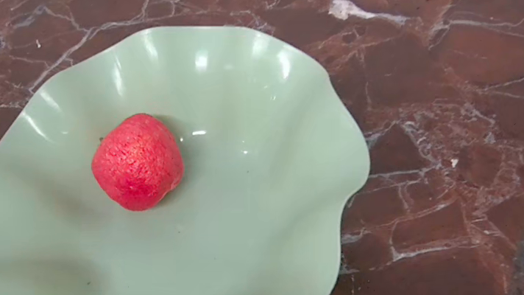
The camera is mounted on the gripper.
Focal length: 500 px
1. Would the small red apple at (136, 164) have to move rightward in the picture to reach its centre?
yes
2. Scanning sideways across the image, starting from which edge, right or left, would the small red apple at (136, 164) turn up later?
right
